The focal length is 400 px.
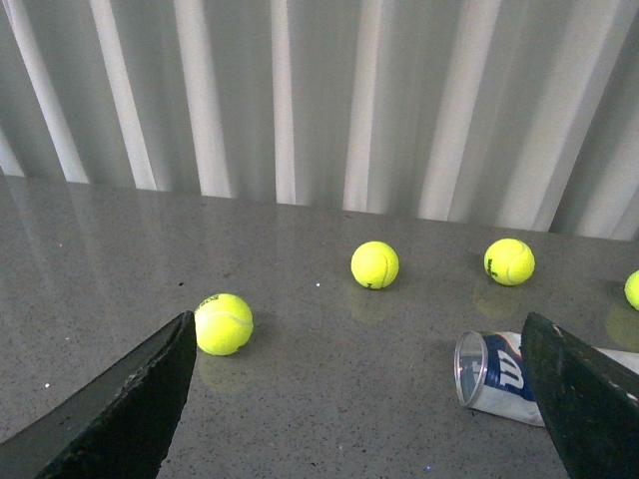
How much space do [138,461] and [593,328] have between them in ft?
1.975

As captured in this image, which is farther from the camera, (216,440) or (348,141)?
(348,141)

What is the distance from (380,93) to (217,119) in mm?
289

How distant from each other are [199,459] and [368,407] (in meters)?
0.166

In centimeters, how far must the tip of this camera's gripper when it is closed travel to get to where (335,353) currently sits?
37.2

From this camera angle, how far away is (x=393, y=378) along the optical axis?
17.00 inches

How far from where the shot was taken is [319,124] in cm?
70.5

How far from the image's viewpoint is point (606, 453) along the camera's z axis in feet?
0.244

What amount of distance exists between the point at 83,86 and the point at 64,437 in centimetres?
84.7

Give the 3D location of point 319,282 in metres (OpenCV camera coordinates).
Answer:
(0.000, 0.054, 0.574)

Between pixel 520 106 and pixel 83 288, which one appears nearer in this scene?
pixel 83 288

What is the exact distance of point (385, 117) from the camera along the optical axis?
2.193ft

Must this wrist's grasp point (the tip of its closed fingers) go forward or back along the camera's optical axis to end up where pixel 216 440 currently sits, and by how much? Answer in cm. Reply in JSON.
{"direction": "forward", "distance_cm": 25.8}

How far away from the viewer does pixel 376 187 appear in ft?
2.426

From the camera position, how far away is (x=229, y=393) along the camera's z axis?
1.323 feet

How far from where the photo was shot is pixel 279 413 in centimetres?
38.7

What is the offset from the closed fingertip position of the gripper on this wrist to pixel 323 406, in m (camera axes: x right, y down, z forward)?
(-0.004, 0.140, 0.295)

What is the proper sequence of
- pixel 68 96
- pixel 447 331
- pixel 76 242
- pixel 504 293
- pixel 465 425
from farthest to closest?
1. pixel 68 96
2. pixel 76 242
3. pixel 504 293
4. pixel 447 331
5. pixel 465 425

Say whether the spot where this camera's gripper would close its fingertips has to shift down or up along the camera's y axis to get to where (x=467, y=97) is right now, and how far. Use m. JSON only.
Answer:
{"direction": "up", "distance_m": 0.256}

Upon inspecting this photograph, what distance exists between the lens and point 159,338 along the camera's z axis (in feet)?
0.282

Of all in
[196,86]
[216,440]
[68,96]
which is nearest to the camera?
[216,440]

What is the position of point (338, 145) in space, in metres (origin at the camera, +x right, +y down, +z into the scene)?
(0.036, -0.180, 0.719)

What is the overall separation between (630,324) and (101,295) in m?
0.709

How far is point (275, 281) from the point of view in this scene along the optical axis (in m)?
0.570

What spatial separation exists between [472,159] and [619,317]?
324 mm

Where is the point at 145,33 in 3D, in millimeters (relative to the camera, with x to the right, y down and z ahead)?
(-291, -355, 662)

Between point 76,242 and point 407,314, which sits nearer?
point 407,314
